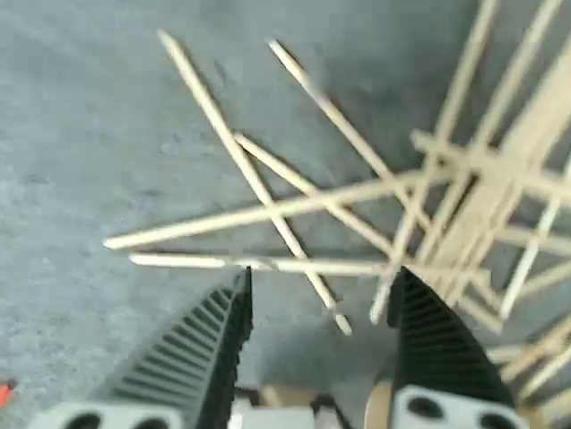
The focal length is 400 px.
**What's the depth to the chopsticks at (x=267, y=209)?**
21.7cm

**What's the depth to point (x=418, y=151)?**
21.5cm

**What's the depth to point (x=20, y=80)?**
20.1cm

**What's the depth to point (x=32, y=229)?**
22.1cm

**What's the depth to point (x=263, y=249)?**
22.8cm

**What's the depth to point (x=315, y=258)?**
23.0cm

